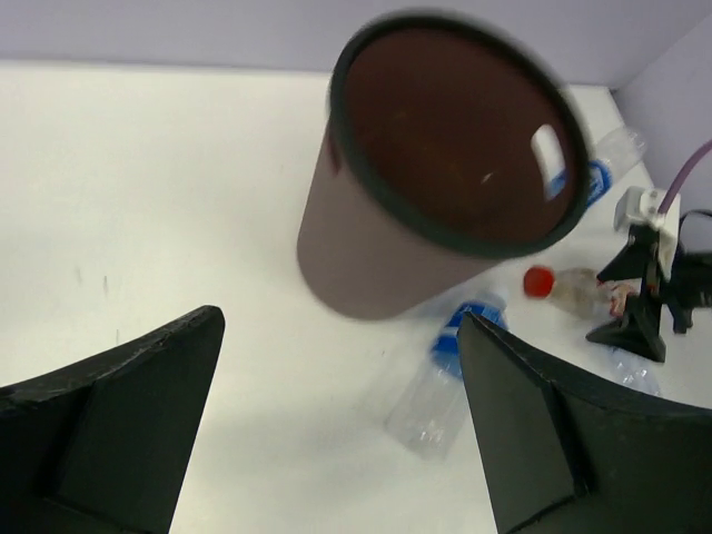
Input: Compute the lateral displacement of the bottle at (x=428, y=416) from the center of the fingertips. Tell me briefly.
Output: Roughly 8.3 cm right.
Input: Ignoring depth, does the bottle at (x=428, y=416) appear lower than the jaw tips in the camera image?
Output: Yes.
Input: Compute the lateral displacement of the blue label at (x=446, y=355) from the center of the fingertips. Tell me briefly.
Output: Roughly 9.9 cm right.
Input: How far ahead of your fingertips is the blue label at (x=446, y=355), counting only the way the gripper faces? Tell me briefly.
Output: 13.9 cm or so.
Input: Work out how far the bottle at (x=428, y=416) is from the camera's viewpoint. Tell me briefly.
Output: 46.5 cm from the camera.
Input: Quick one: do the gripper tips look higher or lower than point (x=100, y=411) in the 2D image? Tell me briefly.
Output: The gripper tips are higher in the 2D image.
